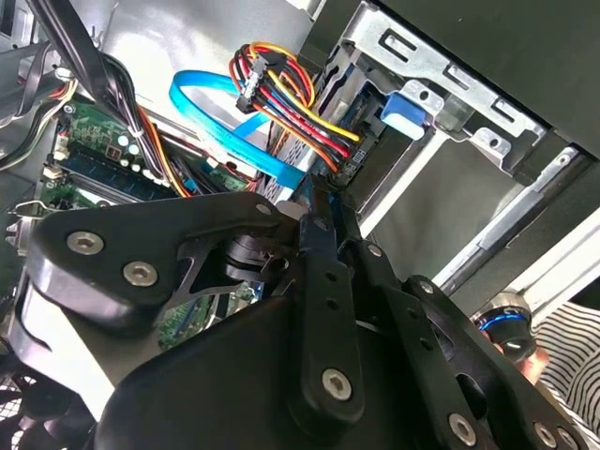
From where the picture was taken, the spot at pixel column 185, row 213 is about 9 centimetres away.
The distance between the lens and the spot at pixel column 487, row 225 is 16 centimetres.
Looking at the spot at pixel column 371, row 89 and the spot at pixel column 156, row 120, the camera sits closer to the spot at pixel column 371, row 89.
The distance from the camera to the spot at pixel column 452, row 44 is 11 centimetres.
